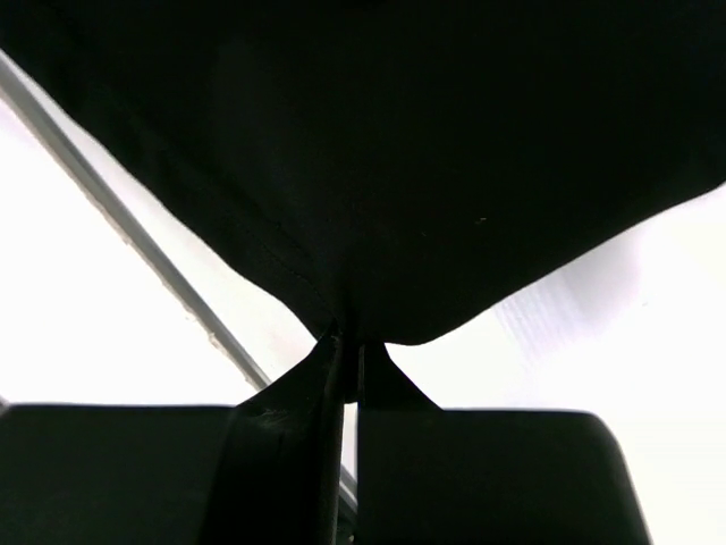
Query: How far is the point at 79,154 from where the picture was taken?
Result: Somewhere near 272 millimeters.
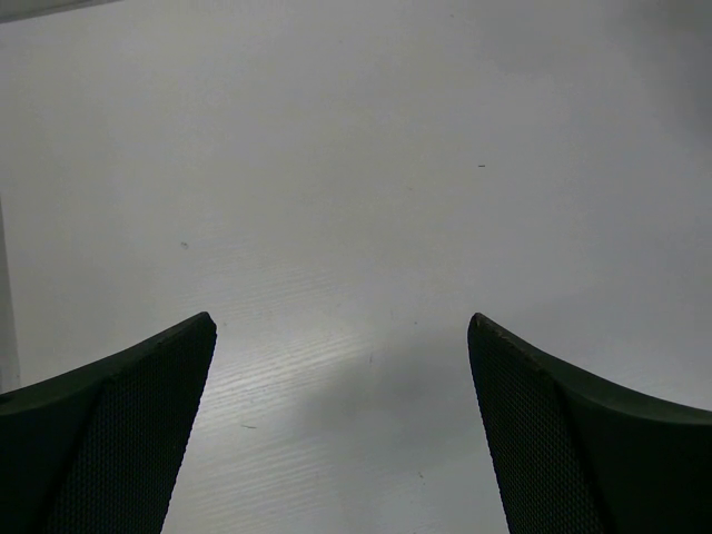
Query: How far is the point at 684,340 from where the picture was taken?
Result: Somewhere near 389 millimeters.
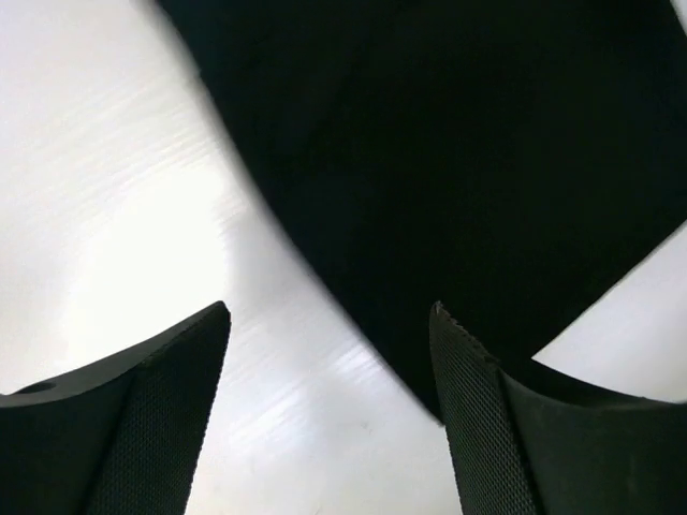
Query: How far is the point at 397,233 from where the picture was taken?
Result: Somewhere near 290 millimeters.
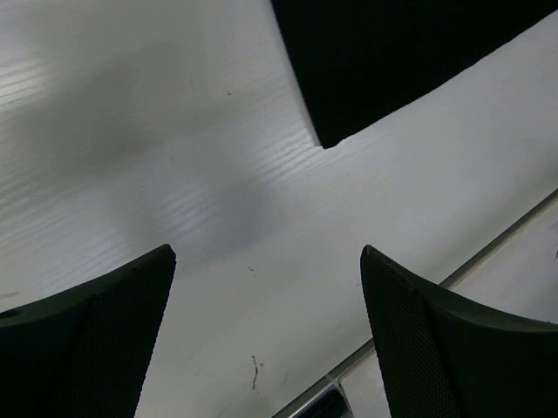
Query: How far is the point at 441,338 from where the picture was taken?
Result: Somewhere near 74 millimeters.
